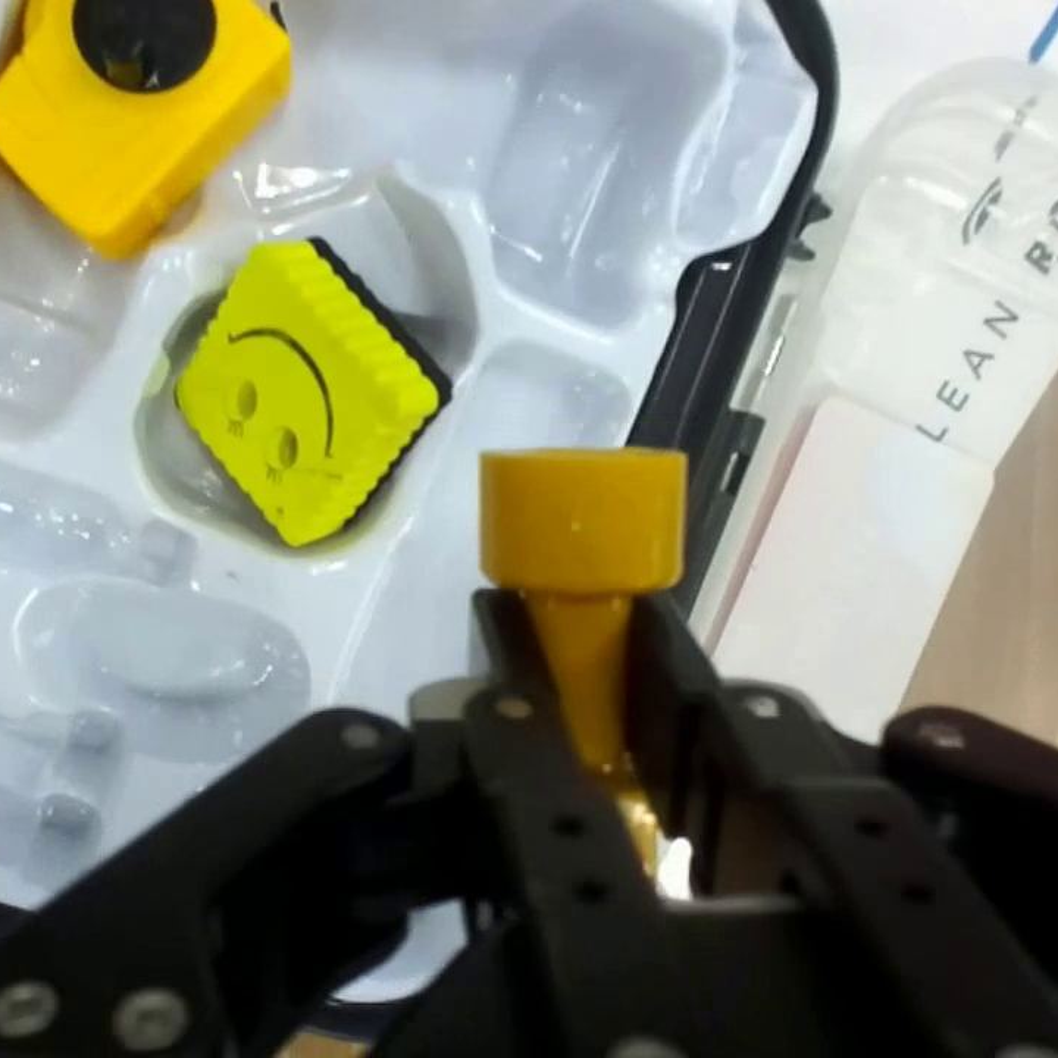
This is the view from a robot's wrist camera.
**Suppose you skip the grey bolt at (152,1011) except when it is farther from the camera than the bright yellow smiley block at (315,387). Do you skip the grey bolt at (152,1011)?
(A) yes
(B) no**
A

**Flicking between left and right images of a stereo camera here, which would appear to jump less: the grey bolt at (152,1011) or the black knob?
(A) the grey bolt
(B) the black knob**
B

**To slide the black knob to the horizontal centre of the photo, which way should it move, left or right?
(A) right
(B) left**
A

